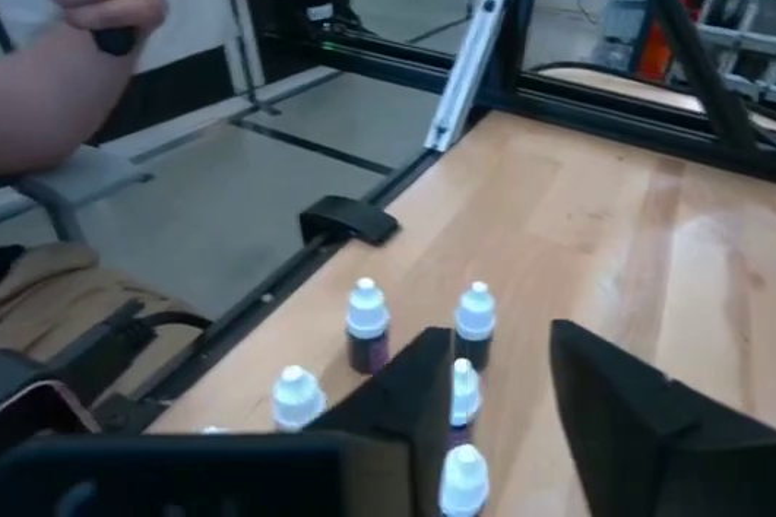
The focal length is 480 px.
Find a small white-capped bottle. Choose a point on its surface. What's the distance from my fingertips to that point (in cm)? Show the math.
Where the fingertips would meet: pixel (502, 336), depth ≈ 10.9 cm
Small white-capped bottle: pixel (300, 400), depth ≈ 15.9 cm
Ahead = object depth - fingertip depth = 15.9 - 10.9 = 5.0 cm
Right of the fingertips ≈ -6.3 cm
Down from the fingertips ≈ 3.0 cm
Total distance = sqrt(ahead^2 + right^2 + down^2) = sqrt(5.0^2 + (-6.3)^2 + 3.0^2) = 8.6 cm
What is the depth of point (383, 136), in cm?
205.0
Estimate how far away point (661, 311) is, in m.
0.264
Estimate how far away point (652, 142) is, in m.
0.418
